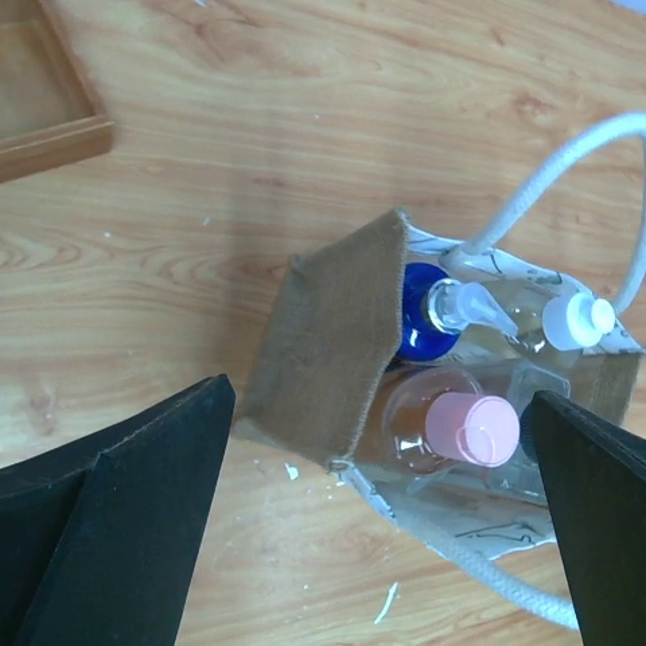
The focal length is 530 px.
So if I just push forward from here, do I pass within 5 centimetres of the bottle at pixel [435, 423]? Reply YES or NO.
NO
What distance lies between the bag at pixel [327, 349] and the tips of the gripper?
I estimate 17.1 centimetres.
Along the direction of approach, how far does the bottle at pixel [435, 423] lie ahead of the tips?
Approx. 3.7 centimetres.
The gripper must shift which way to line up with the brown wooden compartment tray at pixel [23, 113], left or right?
Hmm, left.
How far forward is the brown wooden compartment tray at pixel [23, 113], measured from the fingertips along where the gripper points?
Around 21.8 centimetres to go.
